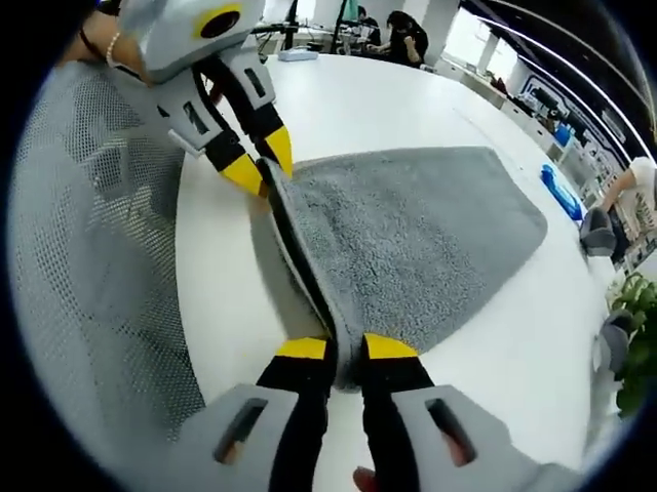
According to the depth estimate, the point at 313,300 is 4.9 in from the camera.
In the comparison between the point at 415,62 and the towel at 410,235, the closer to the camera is the towel at 410,235.
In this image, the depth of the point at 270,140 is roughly 5.7 in.
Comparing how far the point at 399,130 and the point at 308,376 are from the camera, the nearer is the point at 308,376.
